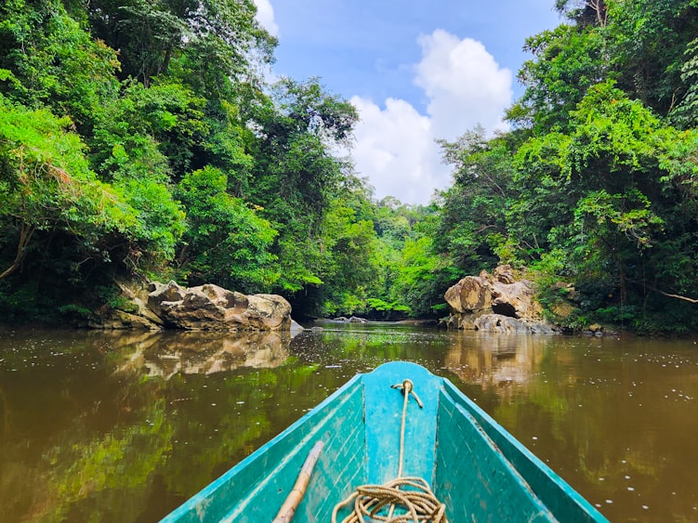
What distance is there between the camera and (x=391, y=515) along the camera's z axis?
1862mm

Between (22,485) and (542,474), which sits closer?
(542,474)

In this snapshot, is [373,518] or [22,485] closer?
[373,518]

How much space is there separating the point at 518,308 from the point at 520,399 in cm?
1162

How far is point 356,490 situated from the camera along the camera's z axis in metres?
1.94

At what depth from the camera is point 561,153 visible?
1197 centimetres

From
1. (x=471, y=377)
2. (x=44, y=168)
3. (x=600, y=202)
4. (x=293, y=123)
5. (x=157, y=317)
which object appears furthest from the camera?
(x=293, y=123)

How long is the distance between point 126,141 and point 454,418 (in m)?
13.0

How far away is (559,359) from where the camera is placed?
7353mm

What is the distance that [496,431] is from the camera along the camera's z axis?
1781mm

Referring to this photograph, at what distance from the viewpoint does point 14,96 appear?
10.4m

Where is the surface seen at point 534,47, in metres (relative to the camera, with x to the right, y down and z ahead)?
(9.70, -11.11, 20.90)

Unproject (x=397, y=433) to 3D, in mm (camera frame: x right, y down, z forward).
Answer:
(313, 1086, 2611)

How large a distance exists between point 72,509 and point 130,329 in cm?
1200

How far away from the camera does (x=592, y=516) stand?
1041 mm

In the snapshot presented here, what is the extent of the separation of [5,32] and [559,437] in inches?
541

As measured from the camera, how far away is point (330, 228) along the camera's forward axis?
854 inches

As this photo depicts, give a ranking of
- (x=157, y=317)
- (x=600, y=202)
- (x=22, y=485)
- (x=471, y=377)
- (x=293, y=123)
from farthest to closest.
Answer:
(x=293, y=123) → (x=157, y=317) → (x=600, y=202) → (x=471, y=377) → (x=22, y=485)

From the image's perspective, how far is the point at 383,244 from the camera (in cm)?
4063

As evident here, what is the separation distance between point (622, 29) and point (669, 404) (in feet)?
51.8

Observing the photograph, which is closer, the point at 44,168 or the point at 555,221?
the point at 44,168

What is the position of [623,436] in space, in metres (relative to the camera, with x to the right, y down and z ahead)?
(2.18, 1.39, 3.14)

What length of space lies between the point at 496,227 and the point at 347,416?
19596 millimetres
